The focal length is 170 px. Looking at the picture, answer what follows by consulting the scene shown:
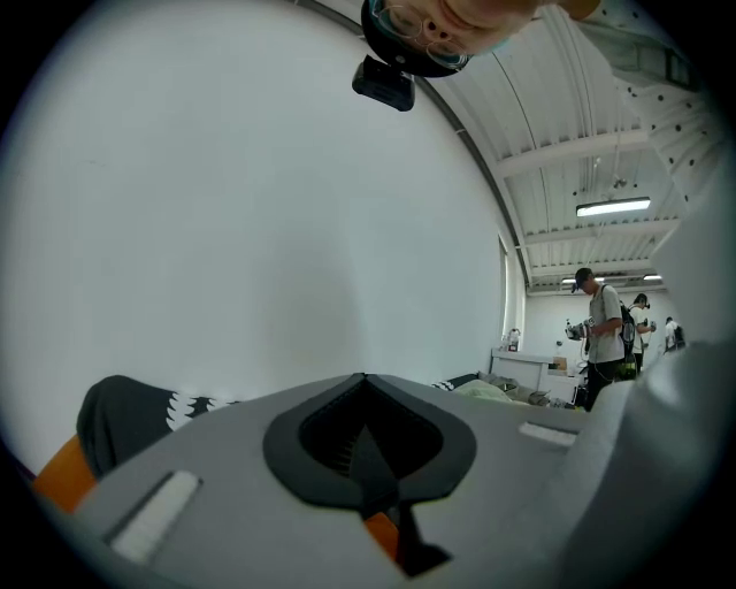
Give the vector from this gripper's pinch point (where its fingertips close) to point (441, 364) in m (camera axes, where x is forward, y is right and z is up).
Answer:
(0.598, 0.315, -0.269)

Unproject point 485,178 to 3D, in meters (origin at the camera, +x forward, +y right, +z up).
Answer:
(1.463, 1.265, 1.223)

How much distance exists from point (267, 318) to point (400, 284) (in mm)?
402

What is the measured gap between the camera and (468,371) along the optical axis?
91.3 cm

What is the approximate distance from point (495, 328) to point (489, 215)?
1008 millimetres

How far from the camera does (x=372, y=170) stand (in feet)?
1.609

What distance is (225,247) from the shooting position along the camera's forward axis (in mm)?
267

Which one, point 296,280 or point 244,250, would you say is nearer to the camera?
point 244,250

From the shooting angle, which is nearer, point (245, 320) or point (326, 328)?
point (245, 320)

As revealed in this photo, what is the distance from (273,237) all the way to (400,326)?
1.463 ft

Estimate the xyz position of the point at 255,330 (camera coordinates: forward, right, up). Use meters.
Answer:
(0.300, -0.220, -0.076)

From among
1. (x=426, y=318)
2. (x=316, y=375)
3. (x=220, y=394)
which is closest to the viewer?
(x=220, y=394)

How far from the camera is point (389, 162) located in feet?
1.771

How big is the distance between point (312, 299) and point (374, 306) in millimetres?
183

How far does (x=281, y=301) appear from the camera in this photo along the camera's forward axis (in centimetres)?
33.5

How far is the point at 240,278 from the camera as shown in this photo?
28.6cm

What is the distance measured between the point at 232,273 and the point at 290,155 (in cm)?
30.5

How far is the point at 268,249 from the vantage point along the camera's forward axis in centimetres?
31.9

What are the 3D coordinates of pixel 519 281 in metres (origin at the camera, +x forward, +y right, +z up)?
(3.079, 3.281, 0.233)

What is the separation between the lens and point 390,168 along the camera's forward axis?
0.542 m

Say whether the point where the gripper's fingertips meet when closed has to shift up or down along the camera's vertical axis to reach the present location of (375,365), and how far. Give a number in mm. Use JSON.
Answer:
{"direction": "down", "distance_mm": 163}

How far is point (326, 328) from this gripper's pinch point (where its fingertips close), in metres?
0.309

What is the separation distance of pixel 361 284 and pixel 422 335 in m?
0.339

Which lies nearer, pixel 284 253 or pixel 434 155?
pixel 284 253

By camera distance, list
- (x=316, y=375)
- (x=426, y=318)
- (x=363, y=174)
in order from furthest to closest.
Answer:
(x=426, y=318), (x=363, y=174), (x=316, y=375)

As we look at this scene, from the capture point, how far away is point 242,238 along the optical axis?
285mm

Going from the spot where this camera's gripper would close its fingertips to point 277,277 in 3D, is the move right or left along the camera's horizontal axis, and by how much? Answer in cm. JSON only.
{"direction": "left", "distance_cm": 19.4}
